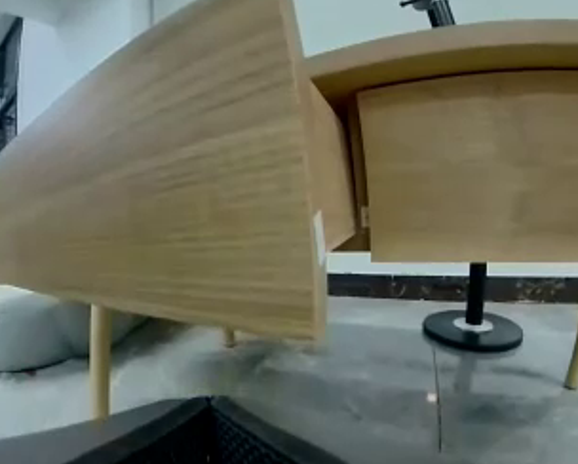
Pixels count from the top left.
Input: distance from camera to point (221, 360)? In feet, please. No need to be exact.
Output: 2
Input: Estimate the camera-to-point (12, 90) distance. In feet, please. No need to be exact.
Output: 10
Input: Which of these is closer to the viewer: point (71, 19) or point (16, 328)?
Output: point (16, 328)
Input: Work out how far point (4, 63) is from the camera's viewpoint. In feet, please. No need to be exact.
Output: 11
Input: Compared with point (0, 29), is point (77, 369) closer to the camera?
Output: Yes
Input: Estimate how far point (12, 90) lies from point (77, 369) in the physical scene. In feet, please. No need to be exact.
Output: 18
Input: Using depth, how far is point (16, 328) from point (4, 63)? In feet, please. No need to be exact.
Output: 22
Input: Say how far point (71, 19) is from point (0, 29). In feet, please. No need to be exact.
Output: 14
